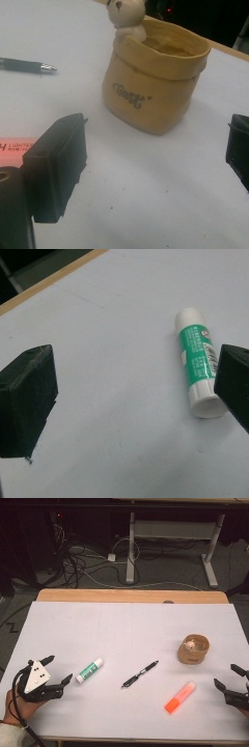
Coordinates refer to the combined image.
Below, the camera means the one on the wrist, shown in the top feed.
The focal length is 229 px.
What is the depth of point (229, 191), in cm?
17.3
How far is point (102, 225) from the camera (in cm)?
13.8
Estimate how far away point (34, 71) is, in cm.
24.9
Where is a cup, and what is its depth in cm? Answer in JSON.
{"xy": [154, 84], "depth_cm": 17.8}
